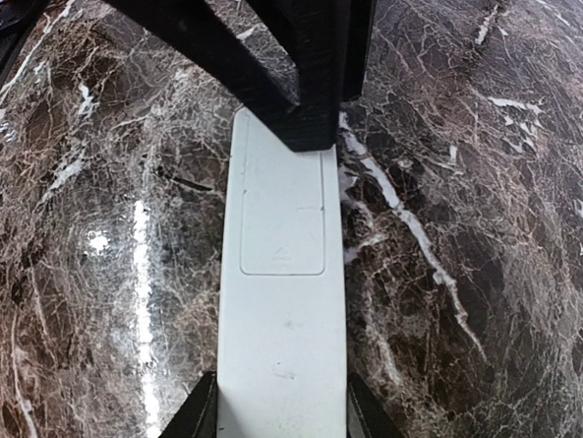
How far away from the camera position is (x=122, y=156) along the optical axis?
13.4cm

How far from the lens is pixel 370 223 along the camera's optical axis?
0.123 metres

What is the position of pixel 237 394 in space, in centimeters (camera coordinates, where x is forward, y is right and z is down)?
(8.0, -1.4, 4.6)

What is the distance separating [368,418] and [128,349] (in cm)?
8.2

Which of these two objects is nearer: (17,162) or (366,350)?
(366,350)

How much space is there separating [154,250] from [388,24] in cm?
18.1

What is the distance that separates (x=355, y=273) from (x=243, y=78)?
0.073m

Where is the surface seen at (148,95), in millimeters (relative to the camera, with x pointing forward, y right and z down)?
(149, -70, -61)

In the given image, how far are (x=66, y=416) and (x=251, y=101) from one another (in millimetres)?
128

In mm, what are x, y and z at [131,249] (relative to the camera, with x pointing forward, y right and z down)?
(117, -60, 12)

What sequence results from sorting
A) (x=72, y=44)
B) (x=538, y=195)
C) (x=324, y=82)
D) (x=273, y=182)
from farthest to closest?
1. (x=72, y=44)
2. (x=538, y=195)
3. (x=273, y=182)
4. (x=324, y=82)

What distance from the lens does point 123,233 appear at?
12.0 centimetres

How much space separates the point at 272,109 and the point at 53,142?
12.5cm

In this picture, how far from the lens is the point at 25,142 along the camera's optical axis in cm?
13.9

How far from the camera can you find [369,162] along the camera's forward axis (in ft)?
0.440

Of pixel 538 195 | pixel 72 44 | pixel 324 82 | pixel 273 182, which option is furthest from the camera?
pixel 72 44

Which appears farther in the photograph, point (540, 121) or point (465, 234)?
point (540, 121)

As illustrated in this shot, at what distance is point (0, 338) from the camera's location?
0.099 metres

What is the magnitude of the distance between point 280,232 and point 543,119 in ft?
0.553

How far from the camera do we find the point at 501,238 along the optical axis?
0.121 meters

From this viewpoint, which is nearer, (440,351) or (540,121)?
(440,351)

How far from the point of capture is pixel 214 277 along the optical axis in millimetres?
114

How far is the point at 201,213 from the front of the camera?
12.4 centimetres
